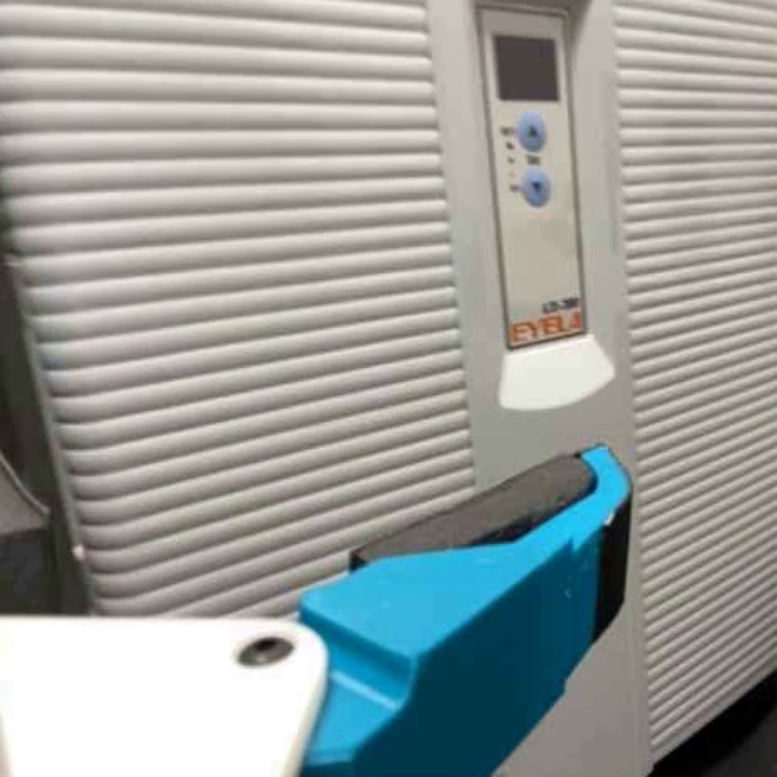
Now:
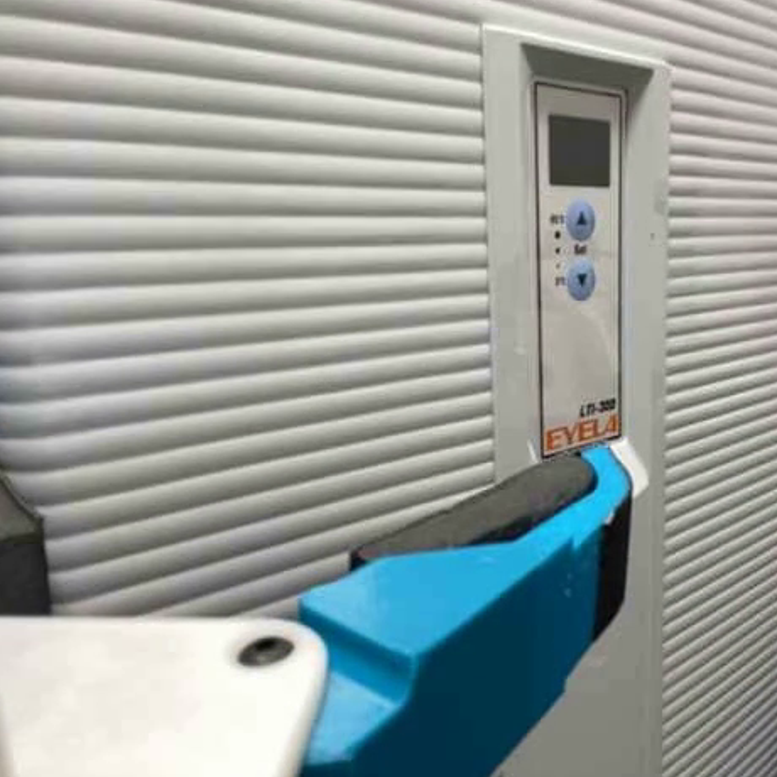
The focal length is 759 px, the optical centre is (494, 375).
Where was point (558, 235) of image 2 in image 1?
[510, 146]
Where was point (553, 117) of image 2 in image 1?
[498, 37]
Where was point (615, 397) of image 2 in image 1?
[577, 296]
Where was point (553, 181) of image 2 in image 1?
[502, 96]
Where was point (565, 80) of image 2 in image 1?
[506, 2]
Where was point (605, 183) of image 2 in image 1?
[554, 97]
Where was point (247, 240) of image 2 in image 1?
[222, 154]
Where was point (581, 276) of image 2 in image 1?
[536, 184]
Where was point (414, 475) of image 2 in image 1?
[387, 361]
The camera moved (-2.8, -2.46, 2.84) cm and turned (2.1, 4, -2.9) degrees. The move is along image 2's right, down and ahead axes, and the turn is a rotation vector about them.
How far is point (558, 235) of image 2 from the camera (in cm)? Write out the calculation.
In image 1: (510, 146)
Lens distortion: small
Corrected for the turn = (510, 146) rotated by (-2.1, -4, 2.9) degrees = (468, 176)
Shift in x = 468 - 558 = -90 px
Pixels from centre = 468 - 494 = -26 px
Depth = (focal length * move right - pixels from centre * move ahead) / shift = (759 * (-2.8) - (-26) * 2.84) / (-90) = (-2125.2 - (-73.84)) / (-90) = -2051.36 / (-90) = 22.8 cm
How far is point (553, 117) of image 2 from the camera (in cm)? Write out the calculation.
In image 1: (498, 37)
Lens distortion: small
Corrected for the turn = (498, 37) rotated by (-2.1, -4, 2.9) degrees = (461, 69)
Shift in x = 461 - 553 = -92 px
Pixels from centre = 461 - 494 = -33 px
Depth = (focal length * move right - pixels from centre * move ahead) / shift = (759 * (-2.8) - (-33) * 2.84) / (-92) = (-2125.2 - (-93.72)) / (-92) = -2031.48 / (-92) = 22.1 cm
